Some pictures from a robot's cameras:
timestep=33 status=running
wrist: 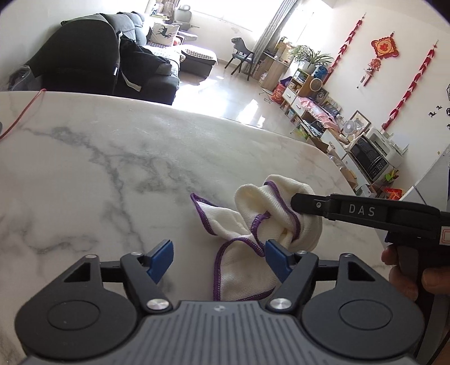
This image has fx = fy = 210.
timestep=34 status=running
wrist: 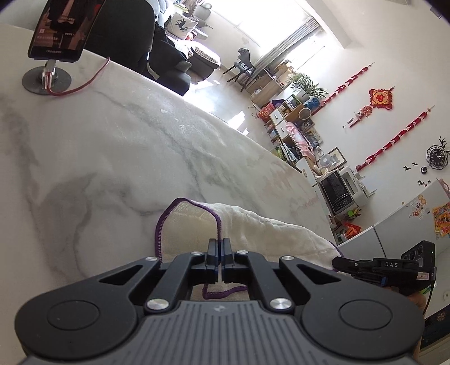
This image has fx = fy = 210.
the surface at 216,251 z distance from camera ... 0.12 m
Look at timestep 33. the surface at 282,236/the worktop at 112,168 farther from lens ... the worktop at 112,168
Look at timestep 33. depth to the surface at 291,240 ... 0.18 m
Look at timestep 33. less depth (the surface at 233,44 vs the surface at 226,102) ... the surface at 226,102
